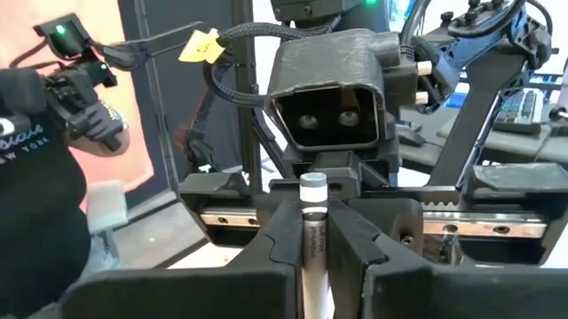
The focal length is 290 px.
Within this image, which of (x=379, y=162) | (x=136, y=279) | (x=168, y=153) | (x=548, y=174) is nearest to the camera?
(x=136, y=279)

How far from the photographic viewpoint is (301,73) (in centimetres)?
12.1

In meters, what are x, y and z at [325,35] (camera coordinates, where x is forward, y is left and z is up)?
(0.129, -0.016, 0.056)

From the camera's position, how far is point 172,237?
192.6 cm

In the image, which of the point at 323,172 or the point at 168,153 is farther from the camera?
the point at 168,153

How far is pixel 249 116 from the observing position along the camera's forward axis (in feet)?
1.815

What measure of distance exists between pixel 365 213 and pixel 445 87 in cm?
15.4

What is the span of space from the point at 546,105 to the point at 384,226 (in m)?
0.981

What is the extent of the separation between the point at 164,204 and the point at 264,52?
2065 millimetres

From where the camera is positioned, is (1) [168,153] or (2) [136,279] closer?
(2) [136,279]

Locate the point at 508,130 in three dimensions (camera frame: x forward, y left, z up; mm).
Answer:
(698, -535, 70)

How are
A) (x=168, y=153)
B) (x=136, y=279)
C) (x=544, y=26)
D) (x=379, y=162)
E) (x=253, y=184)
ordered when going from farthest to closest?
(x=168, y=153) > (x=253, y=184) > (x=544, y=26) > (x=379, y=162) > (x=136, y=279)

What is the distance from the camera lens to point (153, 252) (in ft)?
5.924

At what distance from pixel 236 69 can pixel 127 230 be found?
6.274 feet

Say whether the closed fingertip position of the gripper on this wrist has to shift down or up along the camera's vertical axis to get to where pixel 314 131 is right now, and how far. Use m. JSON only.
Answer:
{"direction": "up", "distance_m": 0.032}

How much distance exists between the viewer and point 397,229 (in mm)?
119

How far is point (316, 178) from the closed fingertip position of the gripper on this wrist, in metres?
0.020

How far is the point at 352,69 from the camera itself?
11.3 centimetres

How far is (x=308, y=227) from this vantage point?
0.089 m

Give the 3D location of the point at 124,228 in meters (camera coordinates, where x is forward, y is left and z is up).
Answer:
(2.016, 1.167, -0.488)

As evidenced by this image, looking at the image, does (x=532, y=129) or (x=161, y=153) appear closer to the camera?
(x=532, y=129)

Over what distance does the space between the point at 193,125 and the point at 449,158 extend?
2.040 ft

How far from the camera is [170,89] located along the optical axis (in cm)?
216.5

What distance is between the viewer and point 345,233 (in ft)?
0.246

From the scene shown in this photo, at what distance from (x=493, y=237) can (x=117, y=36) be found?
6.711ft

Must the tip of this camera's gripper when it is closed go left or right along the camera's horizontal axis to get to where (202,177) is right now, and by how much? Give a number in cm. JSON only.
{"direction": "left", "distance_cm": 6.1}

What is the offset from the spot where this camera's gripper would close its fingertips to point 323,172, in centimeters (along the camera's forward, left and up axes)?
(3.3, -0.6, 1.2)
